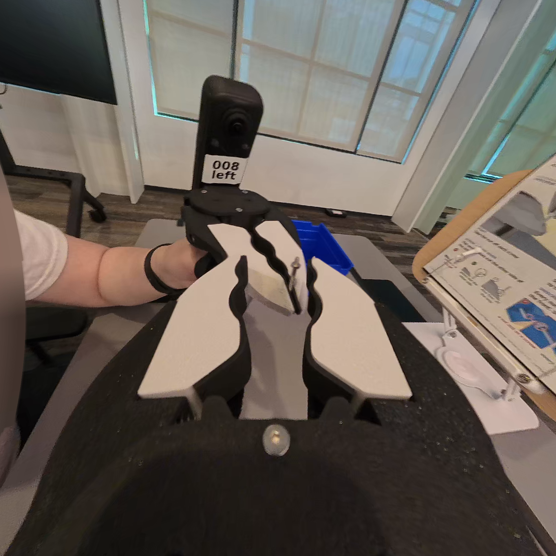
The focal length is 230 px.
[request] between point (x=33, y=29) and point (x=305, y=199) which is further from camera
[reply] point (x=305, y=199)
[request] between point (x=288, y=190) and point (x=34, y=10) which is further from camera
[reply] point (x=288, y=190)
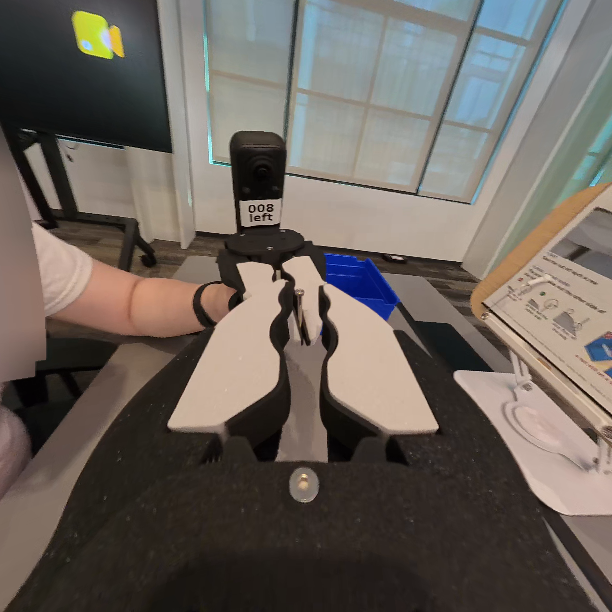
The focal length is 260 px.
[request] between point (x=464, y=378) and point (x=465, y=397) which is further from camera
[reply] point (x=464, y=378)
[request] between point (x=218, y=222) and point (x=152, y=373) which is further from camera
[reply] point (x=218, y=222)
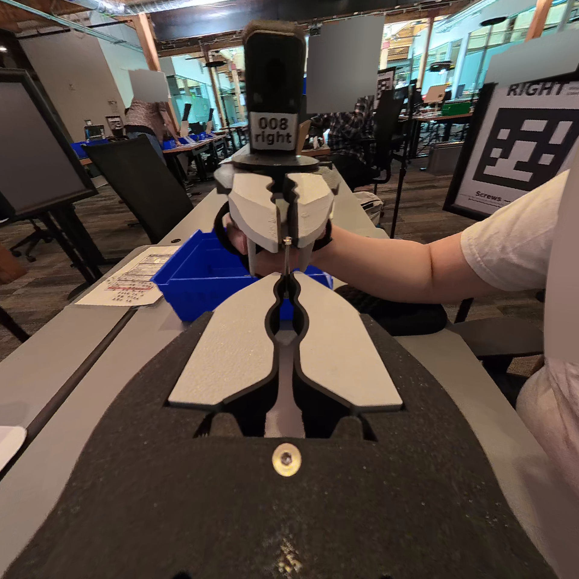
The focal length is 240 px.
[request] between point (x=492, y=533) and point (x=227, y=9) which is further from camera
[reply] point (x=227, y=9)
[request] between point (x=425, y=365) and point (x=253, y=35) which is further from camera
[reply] point (x=425, y=365)
